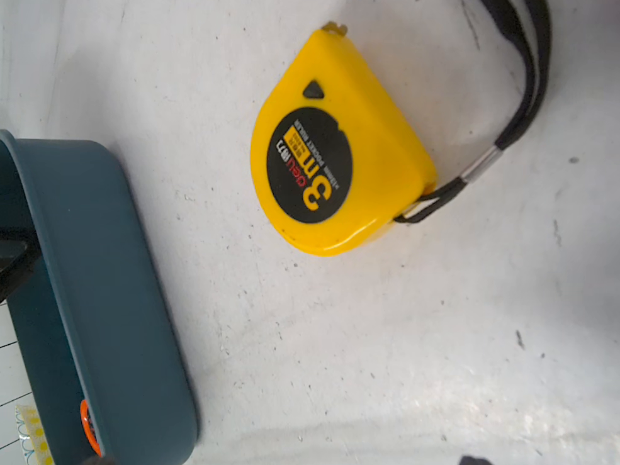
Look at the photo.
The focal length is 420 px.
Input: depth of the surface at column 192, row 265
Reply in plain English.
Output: Along the camera's viewing axis, the surface at column 192, row 265 is 24.8 cm out.
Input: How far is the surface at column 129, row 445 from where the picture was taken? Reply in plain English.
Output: Seen from the camera, the surface at column 129, row 445 lies at a depth of 23.3 cm.
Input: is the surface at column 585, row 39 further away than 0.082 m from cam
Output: Yep.
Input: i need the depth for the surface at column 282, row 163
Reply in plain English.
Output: The surface at column 282, row 163 lies at roughly 14.3 cm from the camera.
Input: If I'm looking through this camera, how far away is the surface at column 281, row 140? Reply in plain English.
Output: The surface at column 281, row 140 appears at a camera distance of 14.2 cm.
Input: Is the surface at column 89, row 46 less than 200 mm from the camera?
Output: Nope.
